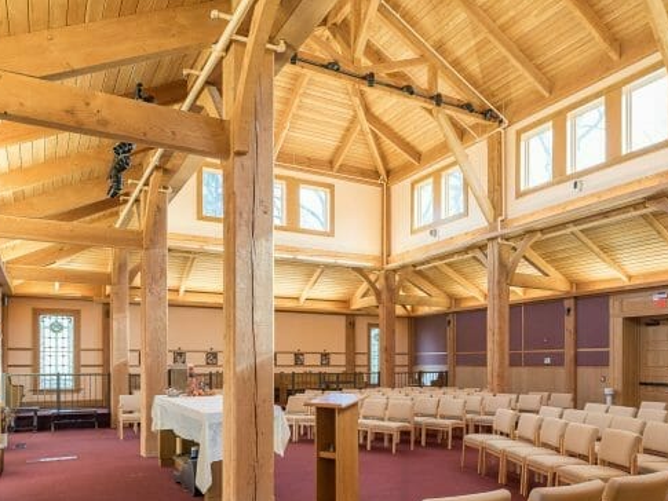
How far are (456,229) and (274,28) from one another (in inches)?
350

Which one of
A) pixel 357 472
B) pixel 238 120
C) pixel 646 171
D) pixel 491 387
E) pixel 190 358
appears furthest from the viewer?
pixel 190 358

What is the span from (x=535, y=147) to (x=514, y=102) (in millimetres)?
1018

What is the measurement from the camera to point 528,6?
10028 mm

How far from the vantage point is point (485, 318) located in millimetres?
16702

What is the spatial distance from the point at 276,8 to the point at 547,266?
10.7 meters

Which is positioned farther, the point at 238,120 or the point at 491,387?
the point at 491,387

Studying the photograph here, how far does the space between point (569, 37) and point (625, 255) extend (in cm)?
454

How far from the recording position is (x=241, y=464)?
478cm

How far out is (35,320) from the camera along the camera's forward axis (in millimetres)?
15670

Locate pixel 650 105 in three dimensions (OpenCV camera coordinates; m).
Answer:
(4.83, -2.21, 9.32)

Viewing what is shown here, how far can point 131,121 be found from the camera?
4782 millimetres

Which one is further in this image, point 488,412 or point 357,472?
point 488,412

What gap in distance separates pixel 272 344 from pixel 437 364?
14333 mm

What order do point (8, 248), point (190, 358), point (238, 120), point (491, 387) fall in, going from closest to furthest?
point (238, 120)
point (491, 387)
point (8, 248)
point (190, 358)

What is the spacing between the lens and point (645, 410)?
7854 mm

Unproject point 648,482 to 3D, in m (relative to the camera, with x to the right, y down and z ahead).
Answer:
(1.98, 1.46, 3.84)

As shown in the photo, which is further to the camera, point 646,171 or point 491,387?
point 491,387

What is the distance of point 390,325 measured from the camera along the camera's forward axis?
50.1 feet

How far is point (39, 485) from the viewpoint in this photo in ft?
24.0

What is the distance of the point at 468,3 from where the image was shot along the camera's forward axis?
1020cm

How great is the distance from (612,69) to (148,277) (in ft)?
26.1

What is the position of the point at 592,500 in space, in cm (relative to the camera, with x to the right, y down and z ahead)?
(148, 143, 349)
